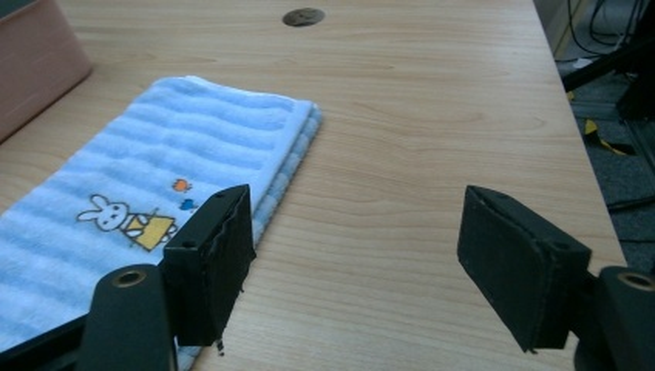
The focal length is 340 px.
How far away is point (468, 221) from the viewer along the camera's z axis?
0.306 feet

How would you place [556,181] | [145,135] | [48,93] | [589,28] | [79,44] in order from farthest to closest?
[589,28] → [79,44] → [48,93] → [145,135] → [556,181]

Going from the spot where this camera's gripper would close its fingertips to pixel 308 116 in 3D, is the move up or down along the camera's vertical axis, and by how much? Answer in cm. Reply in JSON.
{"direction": "up", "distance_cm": 5.6}

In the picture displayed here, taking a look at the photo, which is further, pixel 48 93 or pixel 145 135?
pixel 48 93

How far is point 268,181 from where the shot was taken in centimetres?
20.4

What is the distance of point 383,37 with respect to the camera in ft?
1.110

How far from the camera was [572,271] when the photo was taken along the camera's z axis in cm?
6.4

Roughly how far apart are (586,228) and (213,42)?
366 mm

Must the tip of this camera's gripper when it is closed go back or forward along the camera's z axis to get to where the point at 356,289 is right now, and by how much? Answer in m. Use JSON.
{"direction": "forward", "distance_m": 0.058}

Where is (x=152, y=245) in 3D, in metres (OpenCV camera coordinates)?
(-0.097, 0.033, 0.185)

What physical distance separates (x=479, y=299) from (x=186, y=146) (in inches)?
7.89

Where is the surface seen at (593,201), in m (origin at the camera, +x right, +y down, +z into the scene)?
(0.156, 0.010, 0.194)

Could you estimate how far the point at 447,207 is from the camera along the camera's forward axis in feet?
0.652

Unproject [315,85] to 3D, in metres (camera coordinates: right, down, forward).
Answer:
(-0.010, -0.086, 0.292)

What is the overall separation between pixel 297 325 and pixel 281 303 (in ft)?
0.045

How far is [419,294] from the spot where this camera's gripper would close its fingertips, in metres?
0.081

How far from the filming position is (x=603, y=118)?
1.090 metres

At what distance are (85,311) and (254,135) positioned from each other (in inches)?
5.47

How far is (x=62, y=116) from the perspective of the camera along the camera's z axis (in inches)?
11.57

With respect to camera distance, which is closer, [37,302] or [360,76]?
[37,302]

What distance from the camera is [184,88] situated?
266mm

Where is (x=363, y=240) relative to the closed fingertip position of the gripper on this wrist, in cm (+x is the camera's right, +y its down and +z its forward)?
(1.2, 2.4, 7.6)

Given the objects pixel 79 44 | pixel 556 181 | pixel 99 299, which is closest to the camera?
pixel 99 299

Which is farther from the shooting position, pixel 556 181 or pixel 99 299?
pixel 556 181

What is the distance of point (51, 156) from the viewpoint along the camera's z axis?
26.0cm

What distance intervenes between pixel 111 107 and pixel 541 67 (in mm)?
377

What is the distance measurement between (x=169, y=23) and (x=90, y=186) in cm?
28.5
